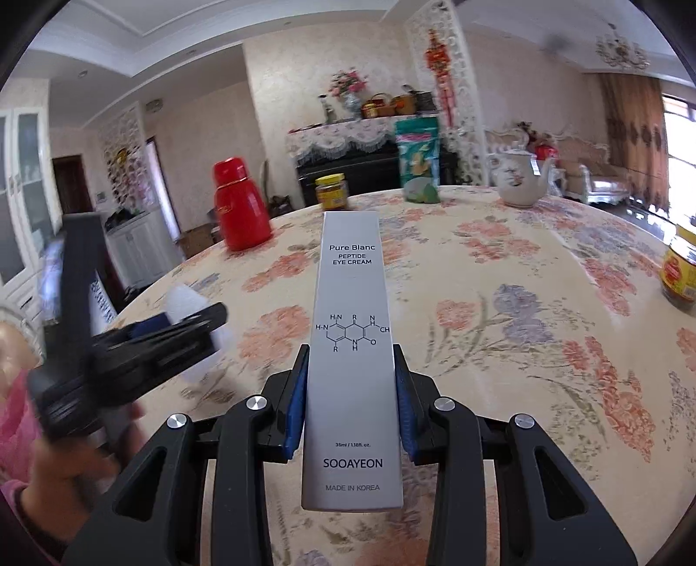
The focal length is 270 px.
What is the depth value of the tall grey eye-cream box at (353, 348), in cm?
10.6 cm
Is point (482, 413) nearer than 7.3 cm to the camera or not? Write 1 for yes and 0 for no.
0
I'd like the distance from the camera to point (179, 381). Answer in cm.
25.3 cm
